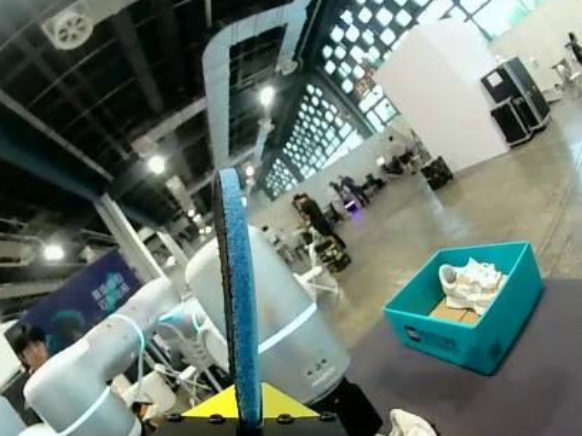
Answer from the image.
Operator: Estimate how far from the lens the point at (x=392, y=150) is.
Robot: 7016 mm or so.
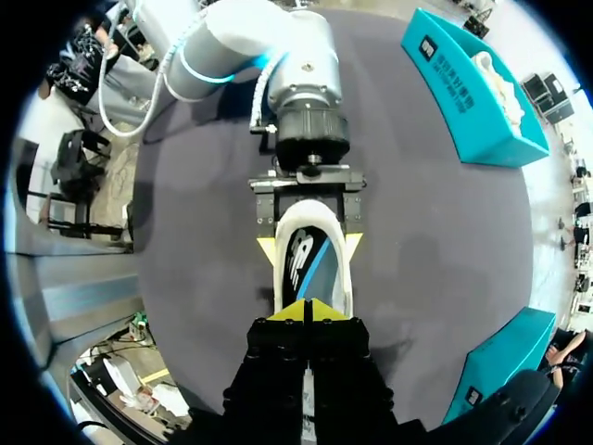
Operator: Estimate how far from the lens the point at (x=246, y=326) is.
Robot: 255 mm or so.
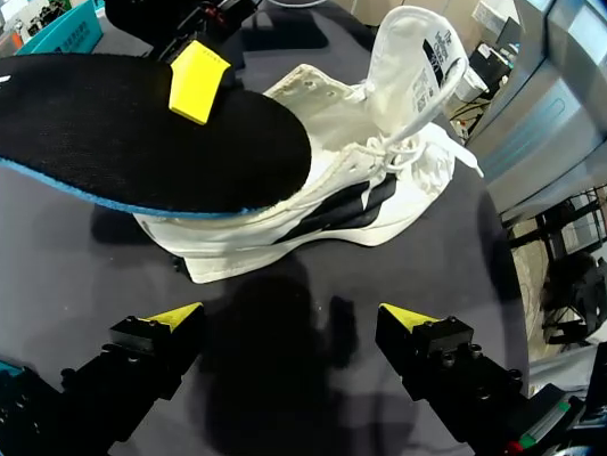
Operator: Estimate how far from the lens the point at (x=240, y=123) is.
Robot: 113 mm or so.
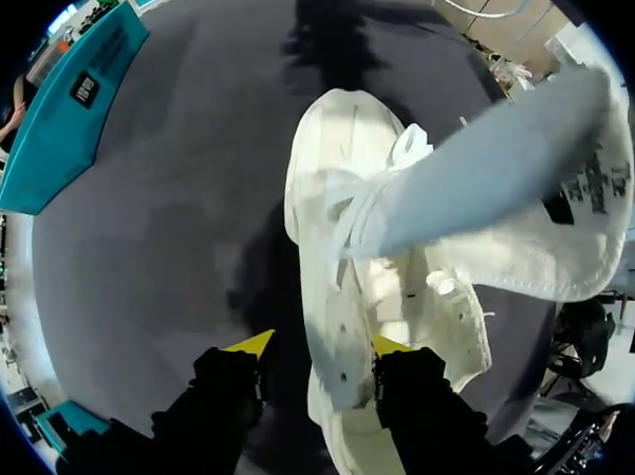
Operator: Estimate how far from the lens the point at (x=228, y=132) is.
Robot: 185 mm or so.
